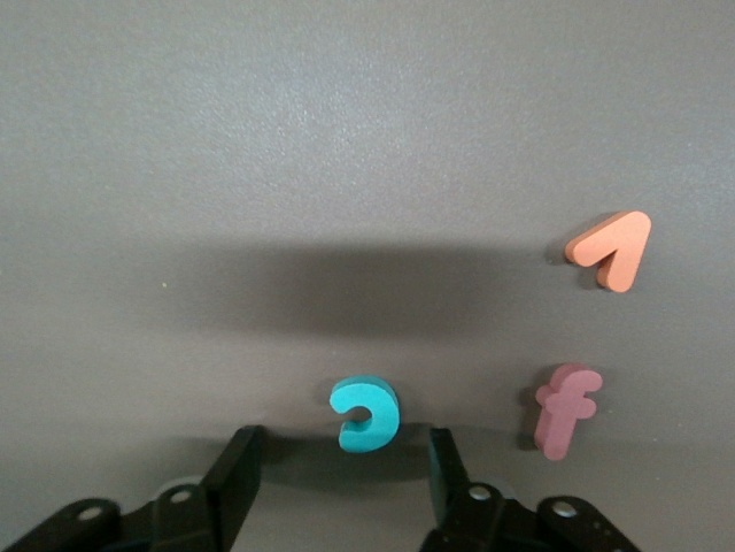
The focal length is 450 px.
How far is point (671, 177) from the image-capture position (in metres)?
0.141

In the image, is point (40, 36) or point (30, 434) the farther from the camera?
point (30, 434)

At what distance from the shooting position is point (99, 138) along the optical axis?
0.446 feet

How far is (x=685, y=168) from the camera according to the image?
0.462ft

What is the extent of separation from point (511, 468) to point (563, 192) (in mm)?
97

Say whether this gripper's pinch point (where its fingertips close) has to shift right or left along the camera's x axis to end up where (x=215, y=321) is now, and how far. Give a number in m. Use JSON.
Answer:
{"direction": "left", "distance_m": 0.041}

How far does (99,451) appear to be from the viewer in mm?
153

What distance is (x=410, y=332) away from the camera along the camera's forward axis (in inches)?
5.85

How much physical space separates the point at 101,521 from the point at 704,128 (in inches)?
7.85

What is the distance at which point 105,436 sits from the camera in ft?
0.501

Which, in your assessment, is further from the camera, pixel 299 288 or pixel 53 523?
pixel 299 288

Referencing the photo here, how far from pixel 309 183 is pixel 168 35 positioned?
2.35 inches

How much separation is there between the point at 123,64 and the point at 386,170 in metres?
0.085

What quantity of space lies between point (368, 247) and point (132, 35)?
0.310 ft

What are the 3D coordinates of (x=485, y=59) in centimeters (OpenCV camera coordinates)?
(3.5, -6.7, 13.4)

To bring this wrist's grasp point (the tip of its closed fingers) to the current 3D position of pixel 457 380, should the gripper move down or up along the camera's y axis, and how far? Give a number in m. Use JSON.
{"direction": "up", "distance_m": 0.029}

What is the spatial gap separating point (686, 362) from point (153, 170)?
0.188m

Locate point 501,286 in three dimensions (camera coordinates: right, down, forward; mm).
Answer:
(43, 2, 146)

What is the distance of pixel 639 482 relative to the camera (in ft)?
0.524

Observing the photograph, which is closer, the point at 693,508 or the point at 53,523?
the point at 53,523

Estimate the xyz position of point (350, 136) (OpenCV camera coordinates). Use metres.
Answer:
(-0.006, -0.045, 0.137)

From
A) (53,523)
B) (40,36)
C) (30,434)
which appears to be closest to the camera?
(53,523)

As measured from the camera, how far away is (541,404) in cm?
14.9

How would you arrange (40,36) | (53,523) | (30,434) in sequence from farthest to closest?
(30,434) > (40,36) > (53,523)

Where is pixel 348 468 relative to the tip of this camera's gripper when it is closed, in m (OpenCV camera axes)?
(0.002, 0.004, -0.008)

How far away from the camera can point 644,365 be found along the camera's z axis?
15.2 cm

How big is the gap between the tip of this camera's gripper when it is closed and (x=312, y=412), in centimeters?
2.3
